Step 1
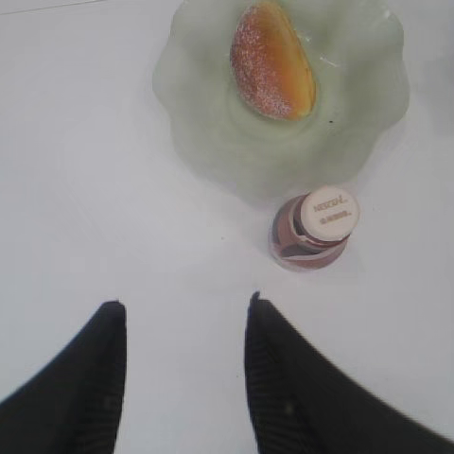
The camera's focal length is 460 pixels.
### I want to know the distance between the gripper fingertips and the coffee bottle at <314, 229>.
Estimated at 6.8 in.

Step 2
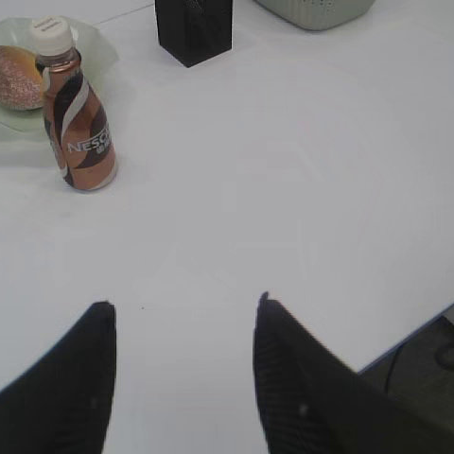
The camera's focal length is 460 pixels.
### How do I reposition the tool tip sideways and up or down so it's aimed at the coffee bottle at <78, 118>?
3.5 in to the left and 0.1 in up, roughly.

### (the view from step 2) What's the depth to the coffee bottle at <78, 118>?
Roughly 16.0 in.

